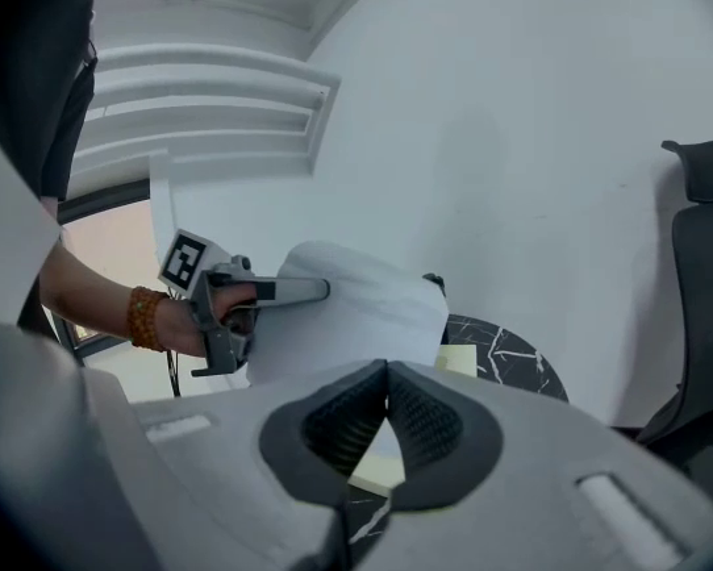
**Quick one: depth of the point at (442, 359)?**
41.5 centimeters

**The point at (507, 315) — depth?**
64.0 centimeters

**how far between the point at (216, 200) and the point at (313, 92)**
93.7 centimeters

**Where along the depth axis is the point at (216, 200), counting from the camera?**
105.0 centimeters

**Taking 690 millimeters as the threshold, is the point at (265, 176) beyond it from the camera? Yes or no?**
Yes

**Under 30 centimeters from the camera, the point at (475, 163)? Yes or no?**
No

